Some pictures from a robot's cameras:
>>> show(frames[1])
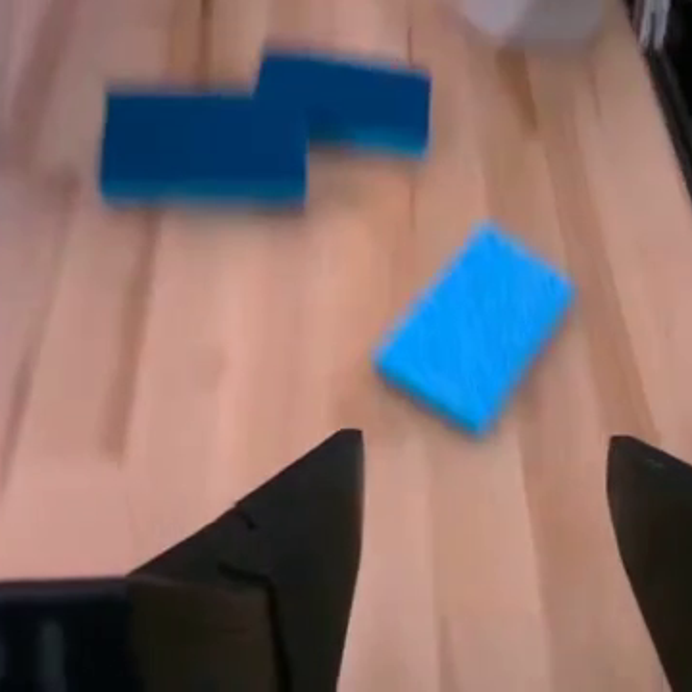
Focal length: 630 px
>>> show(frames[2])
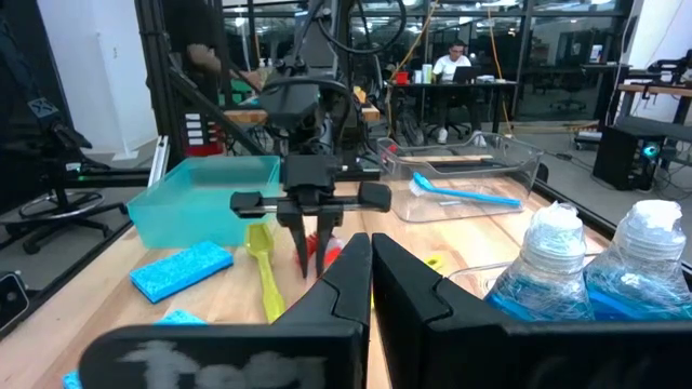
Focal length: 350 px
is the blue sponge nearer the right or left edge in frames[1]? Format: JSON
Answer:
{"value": "right"}
